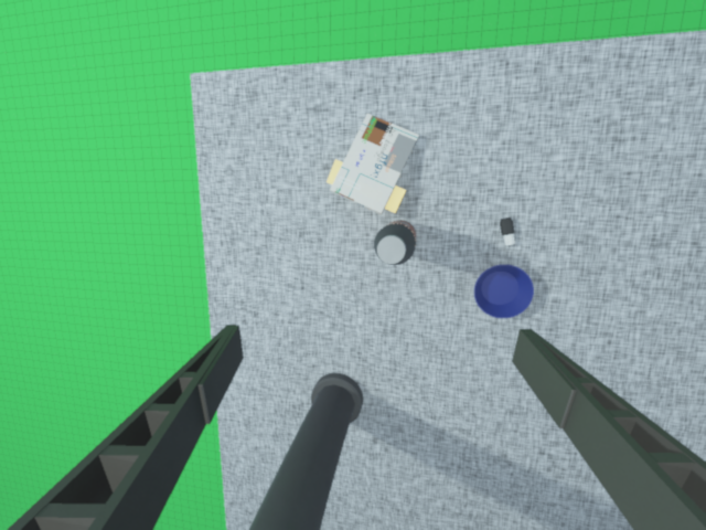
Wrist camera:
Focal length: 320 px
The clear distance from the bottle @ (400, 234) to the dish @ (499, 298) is 0.101 meters.
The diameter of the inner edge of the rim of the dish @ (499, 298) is 0.076 meters.
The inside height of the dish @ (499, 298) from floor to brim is 0.020 meters.
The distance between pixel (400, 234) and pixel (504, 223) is 0.179 meters.
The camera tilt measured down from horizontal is 74°.
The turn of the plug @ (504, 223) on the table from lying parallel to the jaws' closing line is 76°.
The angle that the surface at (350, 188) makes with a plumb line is 73°.
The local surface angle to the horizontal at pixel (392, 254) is 0°.
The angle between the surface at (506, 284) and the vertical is 90°.
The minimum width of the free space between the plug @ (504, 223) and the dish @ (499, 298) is 0.028 meters.
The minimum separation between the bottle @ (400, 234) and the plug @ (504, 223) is 0.117 meters.
